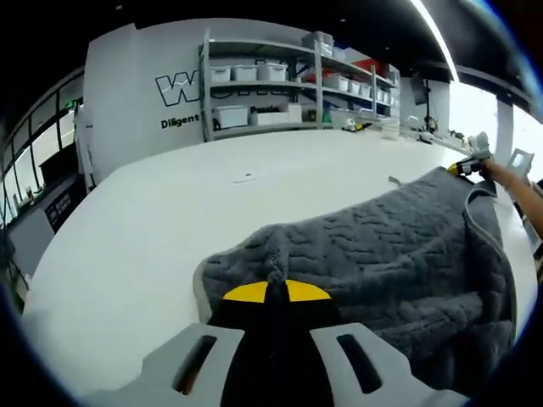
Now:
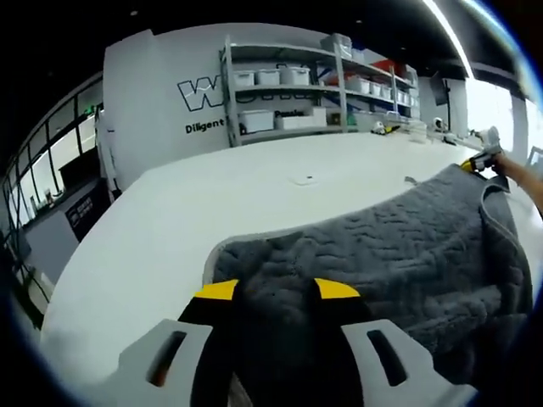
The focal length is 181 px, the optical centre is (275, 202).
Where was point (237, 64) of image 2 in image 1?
[214, 60]
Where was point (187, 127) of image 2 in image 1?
[163, 122]
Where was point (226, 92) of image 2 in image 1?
[202, 88]
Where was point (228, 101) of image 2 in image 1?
[203, 96]
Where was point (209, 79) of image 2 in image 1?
[187, 74]
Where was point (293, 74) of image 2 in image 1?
[270, 70]
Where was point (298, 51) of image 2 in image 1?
[277, 47]
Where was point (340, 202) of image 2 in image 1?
[266, 200]
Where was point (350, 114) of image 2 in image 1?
[326, 112]
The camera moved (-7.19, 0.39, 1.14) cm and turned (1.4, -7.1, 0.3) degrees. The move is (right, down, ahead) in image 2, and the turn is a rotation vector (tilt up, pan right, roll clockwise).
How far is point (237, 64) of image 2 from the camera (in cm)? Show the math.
In image 1: (214, 60)
Lens distortion: too large to triangulate
Depth ≈ 194.5 cm
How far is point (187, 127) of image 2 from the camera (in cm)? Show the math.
In image 1: (163, 122)
Lens distortion: too large to triangulate
Depth ≈ 207.2 cm
